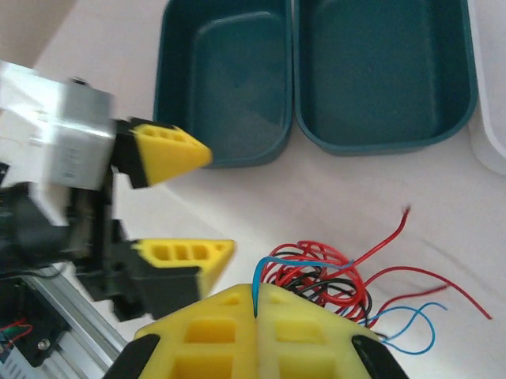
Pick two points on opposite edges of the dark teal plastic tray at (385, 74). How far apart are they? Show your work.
Actual span: about 16.4 cm
Opposite edges: (295, 77), (475, 77)
Span in pixels = 475 - 295 = 180 px
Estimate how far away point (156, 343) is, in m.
0.061
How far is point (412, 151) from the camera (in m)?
0.329
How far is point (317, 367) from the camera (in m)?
0.060
